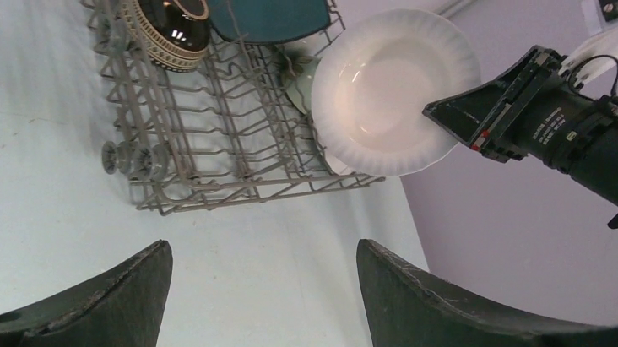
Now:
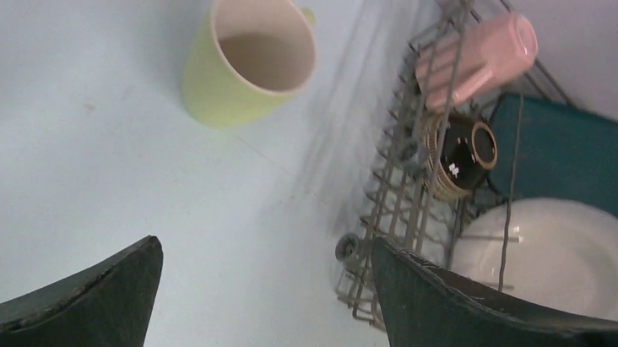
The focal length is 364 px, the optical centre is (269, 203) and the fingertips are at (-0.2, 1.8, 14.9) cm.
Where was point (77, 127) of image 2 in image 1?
out of view
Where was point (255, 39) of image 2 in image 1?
out of view
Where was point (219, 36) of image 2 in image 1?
out of view
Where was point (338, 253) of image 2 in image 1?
[107, 169]
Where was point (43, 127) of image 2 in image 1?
out of view
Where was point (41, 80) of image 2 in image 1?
out of view
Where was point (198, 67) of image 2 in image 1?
out of view
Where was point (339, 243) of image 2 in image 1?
[103, 158]
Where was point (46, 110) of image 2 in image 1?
out of view
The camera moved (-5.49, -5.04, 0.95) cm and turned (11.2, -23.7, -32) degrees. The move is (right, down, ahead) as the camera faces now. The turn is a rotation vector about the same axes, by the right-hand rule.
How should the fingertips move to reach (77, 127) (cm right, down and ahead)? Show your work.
In image 1: out of view, so can't triangulate
Depth ≈ 26.9 cm
Right of the camera = (x - centre x) · depth / focal length = (77 - 269) · 26.9 / 364 = -14.2 cm
Down from the camera = (y - centre y) · depth / focal length = (127 - 203) · 26.9 / 364 = -5.6 cm
From the fingertips = (right, down, depth) - fingertips = (-14.2, -5.6, 26.9) - (-0.2, 1.8, 14.9) = (-14.0, -7.4, 12.0) cm
Is that point where the fingertips would close? no
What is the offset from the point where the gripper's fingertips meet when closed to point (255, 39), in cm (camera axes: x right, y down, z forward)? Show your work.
In image 1: out of view, so can't triangulate
Depth ≈ 28.1 cm
Right of the camera = (x - centre x) · depth / focal length = (255 - 269) · 28.1 / 364 = -1.1 cm
Down from the camera = (y - centre y) · depth / focal length = (39 - 203) · 28.1 / 364 = -12.7 cm
From the fingertips = (right, down, depth) - fingertips = (-1.1, -12.7, 28.1) - (-0.2, 1.8, 14.9) = (-0.9, -14.5, 13.2) cm
Is that point where the fingertips would close? no
